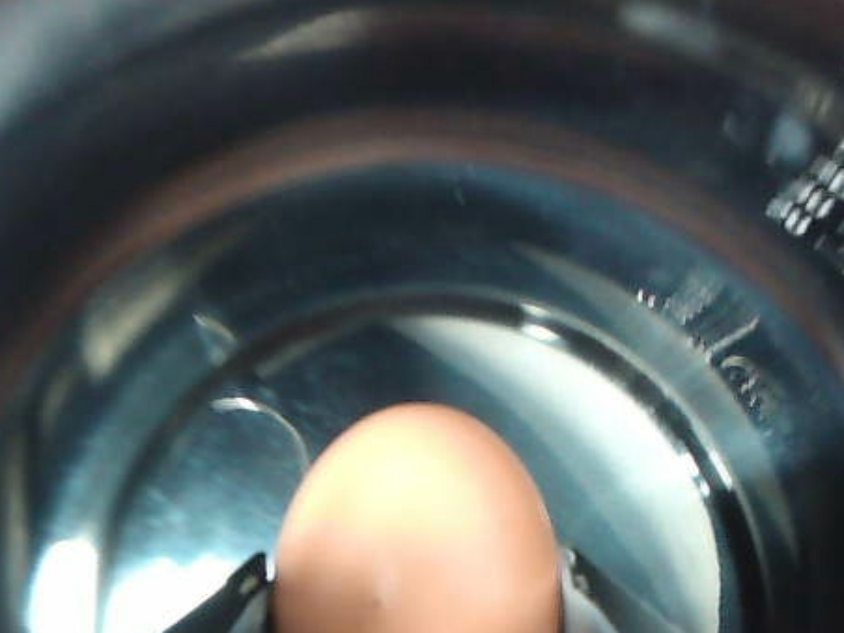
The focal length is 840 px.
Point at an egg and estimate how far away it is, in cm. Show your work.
Location: (415, 590)
Edges: (271, 604), (559, 604)
Size in the image = 559 − 271 = 288 px
True size ≈ 3.8 cm
Distance from the camera = focal length × true size / size in the image = 840 × 3.8 / 288 = 11.1 cm
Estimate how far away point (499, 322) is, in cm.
18.6
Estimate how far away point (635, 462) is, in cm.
18.3
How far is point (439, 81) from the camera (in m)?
0.14
